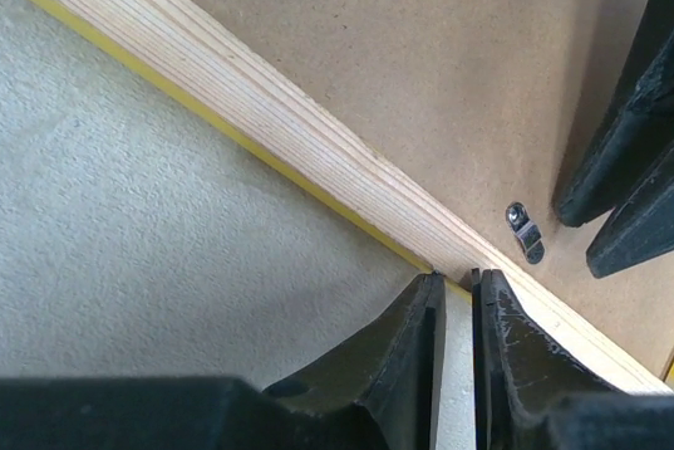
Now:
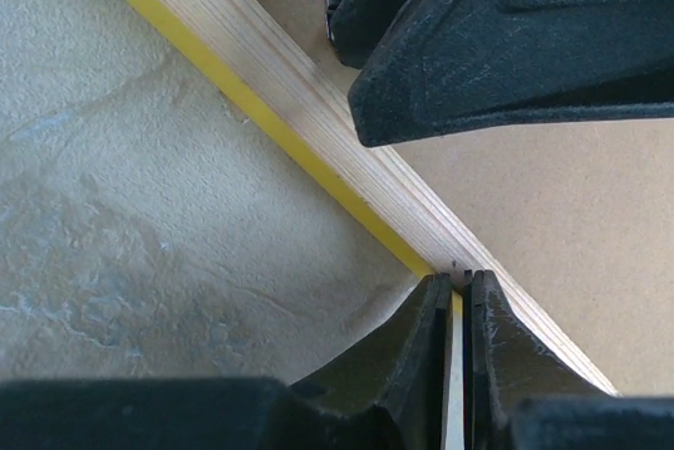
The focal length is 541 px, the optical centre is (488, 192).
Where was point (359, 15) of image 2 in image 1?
moved
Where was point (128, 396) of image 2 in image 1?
on the gripper
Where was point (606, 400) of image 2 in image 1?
on the gripper
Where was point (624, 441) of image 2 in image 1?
on the gripper
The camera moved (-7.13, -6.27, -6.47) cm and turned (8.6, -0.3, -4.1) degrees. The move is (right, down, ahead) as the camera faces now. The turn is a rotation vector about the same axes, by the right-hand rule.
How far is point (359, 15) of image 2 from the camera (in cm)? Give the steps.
Match in image 1: it moved, so can't triangulate
Depth ≈ 12.5 cm
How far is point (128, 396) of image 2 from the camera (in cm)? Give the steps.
Match in image 1: it moves with the camera, so can't triangulate
Depth ≈ 3.2 cm
